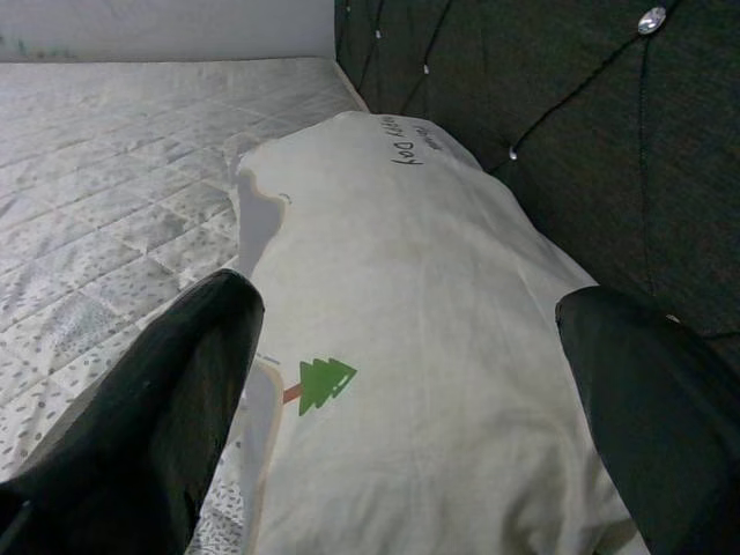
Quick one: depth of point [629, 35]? 35 centimeters
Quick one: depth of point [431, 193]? 44 centimeters
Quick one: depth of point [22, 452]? 41 centimeters
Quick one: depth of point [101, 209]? 71 centimeters
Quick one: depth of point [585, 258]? 43 centimeters
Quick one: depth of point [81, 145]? 86 centimeters
